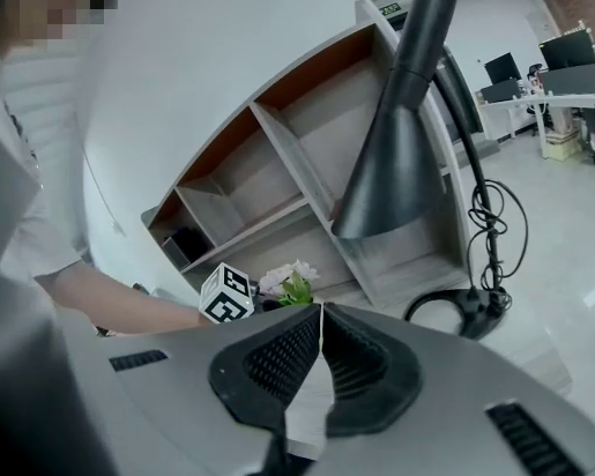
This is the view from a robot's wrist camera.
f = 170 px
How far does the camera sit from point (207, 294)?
Its depth is about 10.7 inches.

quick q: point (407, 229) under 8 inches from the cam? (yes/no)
no

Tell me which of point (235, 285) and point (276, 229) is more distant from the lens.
I'd go with point (276, 229).

